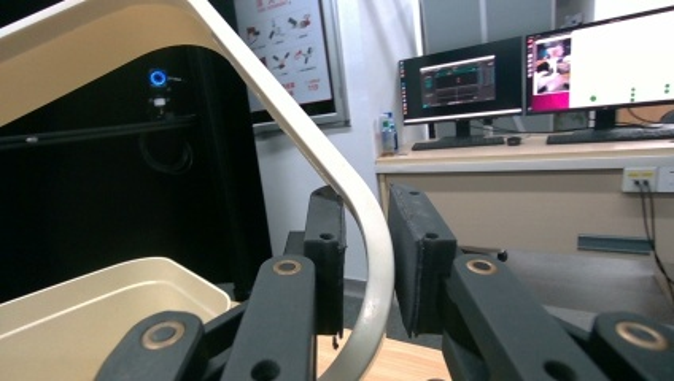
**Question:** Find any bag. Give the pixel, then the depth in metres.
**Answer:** Bag not visible

